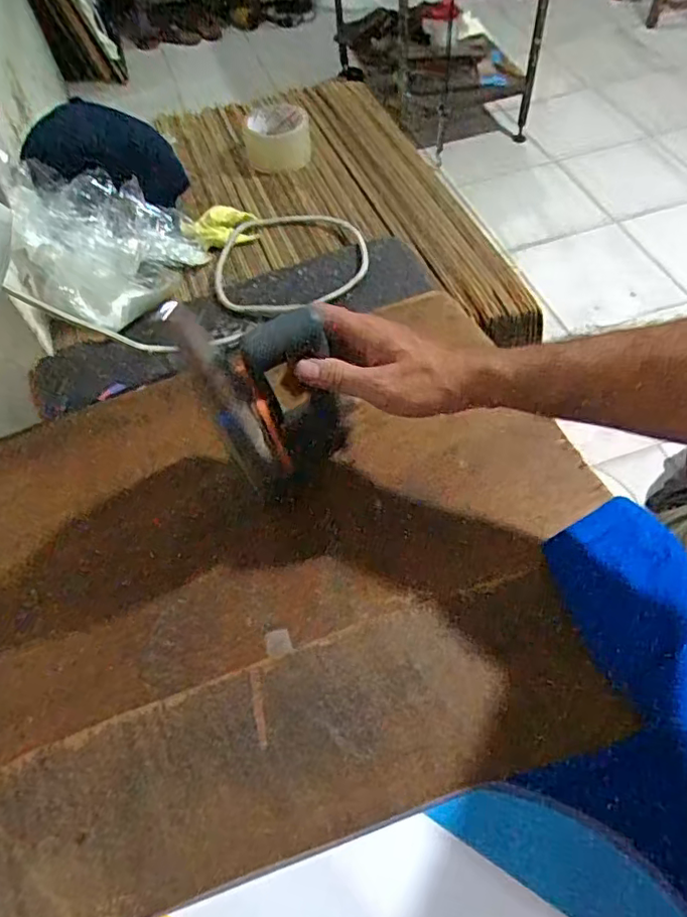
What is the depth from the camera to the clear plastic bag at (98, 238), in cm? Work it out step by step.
Edges: (12, 176), (208, 260)
True size across the line of sight ≈ 23.7 cm
Size in the image = √((208 − 12)² + (260 − 176)²) = 213 px
Focal length ≈ 590 px
Depth = focal length × true size ÷ size in the image = 590 × 23.7 ÷ 213 = 65.6 cm
